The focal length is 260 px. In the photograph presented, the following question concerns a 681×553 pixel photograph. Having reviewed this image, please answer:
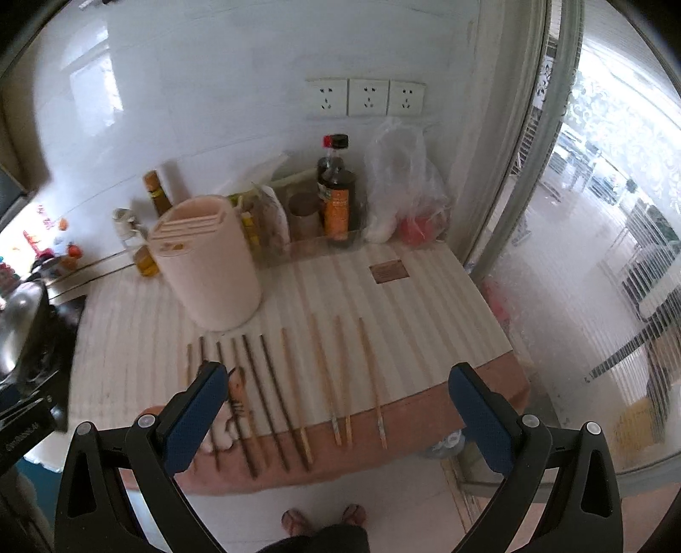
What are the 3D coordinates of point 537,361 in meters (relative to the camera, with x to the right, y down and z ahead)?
(0.490, 0.173, 0.500)

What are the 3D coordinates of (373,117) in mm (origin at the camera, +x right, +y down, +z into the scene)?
(73, -387, 484)

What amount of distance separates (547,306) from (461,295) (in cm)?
22.2

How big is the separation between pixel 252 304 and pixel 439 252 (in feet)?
1.451

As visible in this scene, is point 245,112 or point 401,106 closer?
point 245,112

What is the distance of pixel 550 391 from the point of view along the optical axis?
1.483 ft

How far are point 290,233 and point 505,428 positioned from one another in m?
0.497

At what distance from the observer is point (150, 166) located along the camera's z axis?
408mm

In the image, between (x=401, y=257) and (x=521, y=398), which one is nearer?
(x=521, y=398)

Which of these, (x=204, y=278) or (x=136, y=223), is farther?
(x=136, y=223)

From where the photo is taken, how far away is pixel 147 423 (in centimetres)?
6.2

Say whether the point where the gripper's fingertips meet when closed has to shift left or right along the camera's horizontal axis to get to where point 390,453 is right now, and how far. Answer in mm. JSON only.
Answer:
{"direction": "right", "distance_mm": 77}

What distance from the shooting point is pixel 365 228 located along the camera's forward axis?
561 mm

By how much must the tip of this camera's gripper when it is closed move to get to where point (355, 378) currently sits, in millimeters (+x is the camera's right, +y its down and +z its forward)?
(23, 109, 295)

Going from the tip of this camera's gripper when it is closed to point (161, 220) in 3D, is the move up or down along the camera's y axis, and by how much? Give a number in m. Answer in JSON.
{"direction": "up", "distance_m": 0.154}

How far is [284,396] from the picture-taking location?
0.402 m

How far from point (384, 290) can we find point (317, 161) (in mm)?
329

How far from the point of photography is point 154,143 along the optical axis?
1.219 ft

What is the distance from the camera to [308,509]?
853mm

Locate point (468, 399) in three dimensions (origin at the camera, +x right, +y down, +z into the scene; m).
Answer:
(0.053, 0.044, 0.093)

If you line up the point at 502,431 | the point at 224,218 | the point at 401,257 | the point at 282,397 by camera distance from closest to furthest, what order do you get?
the point at 502,431 → the point at 224,218 → the point at 282,397 → the point at 401,257

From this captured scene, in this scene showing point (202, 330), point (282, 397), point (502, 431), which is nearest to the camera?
point (502, 431)

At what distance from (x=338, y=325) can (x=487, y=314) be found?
0.324 m

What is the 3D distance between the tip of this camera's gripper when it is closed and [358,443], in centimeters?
30.6

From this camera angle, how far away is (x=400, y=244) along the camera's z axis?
61.2 centimetres

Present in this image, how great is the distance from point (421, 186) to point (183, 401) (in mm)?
540

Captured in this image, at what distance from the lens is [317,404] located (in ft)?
1.302
